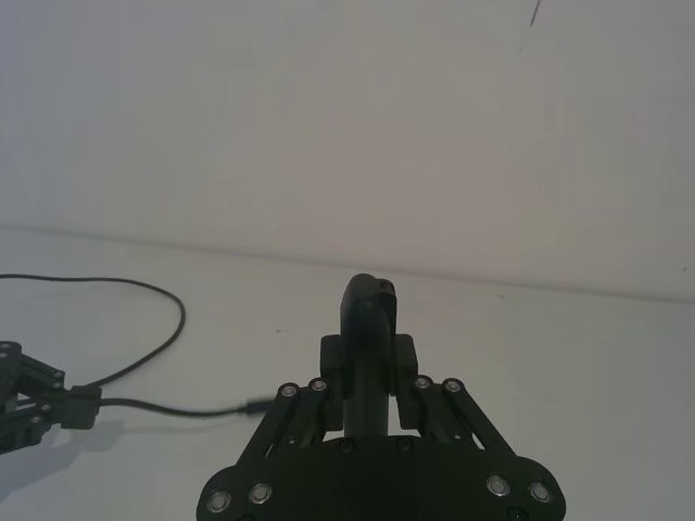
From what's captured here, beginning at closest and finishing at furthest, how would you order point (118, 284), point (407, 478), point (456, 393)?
point (407, 478) → point (456, 393) → point (118, 284)

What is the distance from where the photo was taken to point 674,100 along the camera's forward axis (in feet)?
1.36

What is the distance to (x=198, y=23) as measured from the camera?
46.0 centimetres

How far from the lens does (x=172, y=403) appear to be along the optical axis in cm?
34.5

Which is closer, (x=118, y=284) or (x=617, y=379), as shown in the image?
(x=617, y=379)

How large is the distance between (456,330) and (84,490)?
33.2cm

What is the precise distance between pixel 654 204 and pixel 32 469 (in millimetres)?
622

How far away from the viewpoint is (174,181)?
22.46 inches

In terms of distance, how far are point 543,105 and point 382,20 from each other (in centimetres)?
18.5

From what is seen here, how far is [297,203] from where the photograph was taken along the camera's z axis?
549mm

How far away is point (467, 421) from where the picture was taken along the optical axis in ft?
0.43

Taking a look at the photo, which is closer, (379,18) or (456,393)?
(456,393)

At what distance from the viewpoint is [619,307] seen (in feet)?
1.56

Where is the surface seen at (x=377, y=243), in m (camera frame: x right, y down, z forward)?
(0.036, -0.022, 0.554)

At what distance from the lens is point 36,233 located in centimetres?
62.3

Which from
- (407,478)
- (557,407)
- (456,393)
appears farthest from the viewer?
(557,407)

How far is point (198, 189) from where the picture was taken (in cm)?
56.9

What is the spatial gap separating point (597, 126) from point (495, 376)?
280 mm

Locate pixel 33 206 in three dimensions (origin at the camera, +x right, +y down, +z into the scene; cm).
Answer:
(-48.0, -8.2, 64.1)

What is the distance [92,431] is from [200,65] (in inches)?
15.33

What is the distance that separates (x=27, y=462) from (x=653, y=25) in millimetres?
618

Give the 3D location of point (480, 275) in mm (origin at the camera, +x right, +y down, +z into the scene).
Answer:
(162, 18, 528)
